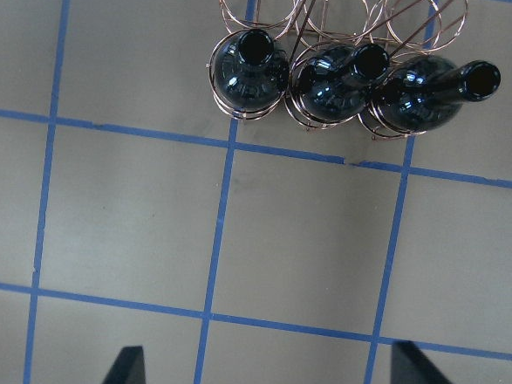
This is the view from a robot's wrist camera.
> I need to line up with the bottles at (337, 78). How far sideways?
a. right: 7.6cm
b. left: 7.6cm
a
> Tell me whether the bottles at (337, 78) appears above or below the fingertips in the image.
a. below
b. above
b
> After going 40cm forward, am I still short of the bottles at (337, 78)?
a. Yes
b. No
b
